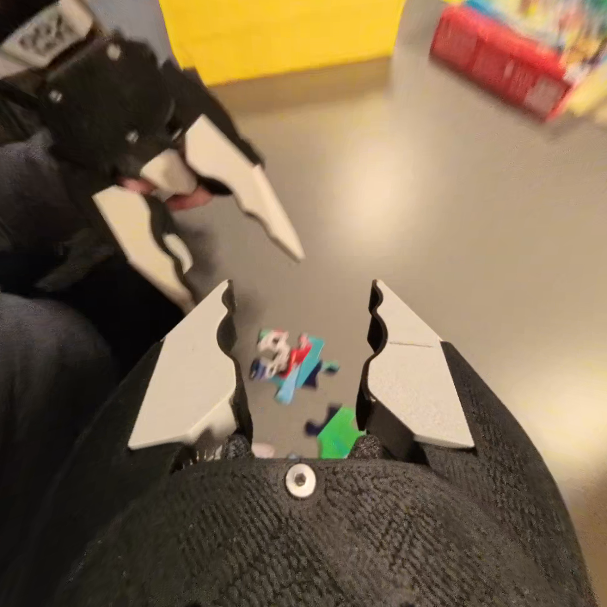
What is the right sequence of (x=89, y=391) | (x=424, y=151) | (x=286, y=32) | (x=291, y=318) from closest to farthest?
(x=291, y=318)
(x=89, y=391)
(x=424, y=151)
(x=286, y=32)

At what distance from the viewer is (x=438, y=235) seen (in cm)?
24.6

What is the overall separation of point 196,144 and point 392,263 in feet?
0.60

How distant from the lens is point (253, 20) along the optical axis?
0.979 ft

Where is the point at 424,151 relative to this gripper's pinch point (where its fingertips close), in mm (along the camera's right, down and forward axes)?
(135, -156, 131)

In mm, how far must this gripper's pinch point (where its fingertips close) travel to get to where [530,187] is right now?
267

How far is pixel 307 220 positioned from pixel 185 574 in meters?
0.26

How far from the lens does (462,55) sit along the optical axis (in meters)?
0.31

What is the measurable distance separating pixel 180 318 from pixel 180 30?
34.4cm

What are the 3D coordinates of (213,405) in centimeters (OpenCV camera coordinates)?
(-2.4, 2.7, 6.9)

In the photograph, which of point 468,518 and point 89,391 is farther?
point 89,391

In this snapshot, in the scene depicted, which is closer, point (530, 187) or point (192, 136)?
point (192, 136)

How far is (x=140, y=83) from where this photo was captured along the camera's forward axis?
5.49 inches

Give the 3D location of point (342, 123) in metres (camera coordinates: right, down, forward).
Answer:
(0.048, -0.221, 0.312)

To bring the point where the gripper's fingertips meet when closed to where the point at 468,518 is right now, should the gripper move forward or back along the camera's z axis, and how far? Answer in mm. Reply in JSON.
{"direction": "back", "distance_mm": 108}

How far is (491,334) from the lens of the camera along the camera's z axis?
0.21 m

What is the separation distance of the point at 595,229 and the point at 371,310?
26.2 centimetres

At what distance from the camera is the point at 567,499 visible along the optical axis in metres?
0.17

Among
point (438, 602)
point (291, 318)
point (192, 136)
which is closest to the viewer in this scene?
point (438, 602)

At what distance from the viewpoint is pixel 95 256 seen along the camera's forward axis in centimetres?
36.1

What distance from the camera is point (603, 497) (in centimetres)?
16.5

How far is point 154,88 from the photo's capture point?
0.461 feet

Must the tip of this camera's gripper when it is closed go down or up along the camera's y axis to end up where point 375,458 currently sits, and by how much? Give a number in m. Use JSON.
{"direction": "down", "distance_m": 0.048}

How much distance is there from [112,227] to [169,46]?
45.6 centimetres

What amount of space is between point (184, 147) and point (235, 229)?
0.12m

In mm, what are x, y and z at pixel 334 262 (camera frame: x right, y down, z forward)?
(30, -39, 247)

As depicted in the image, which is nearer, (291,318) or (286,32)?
(291,318)
